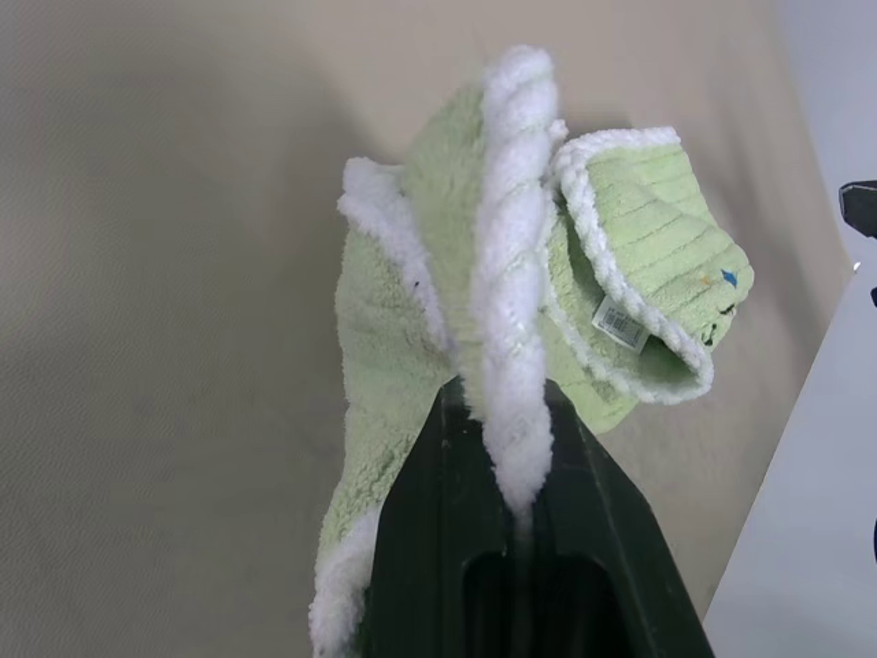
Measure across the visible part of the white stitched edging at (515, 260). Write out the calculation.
True span ≈ 6.1 cm
Edge pixels: (506, 500), (524, 46)
Span in pixels = √((524 − 506)² + (500 − 46)²) = 454 px
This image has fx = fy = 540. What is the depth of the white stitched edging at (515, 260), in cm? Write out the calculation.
Distance = focal length × true span / span in pixels = 540 × 6.1 / 454 = 7.3 cm
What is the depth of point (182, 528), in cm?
11.5
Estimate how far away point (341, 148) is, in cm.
15.3
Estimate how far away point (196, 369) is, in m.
0.119
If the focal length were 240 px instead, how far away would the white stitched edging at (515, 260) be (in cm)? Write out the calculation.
Distance = focal length × true span / span in pixels = 240 × 6.1 / 454 = 3.2 cm
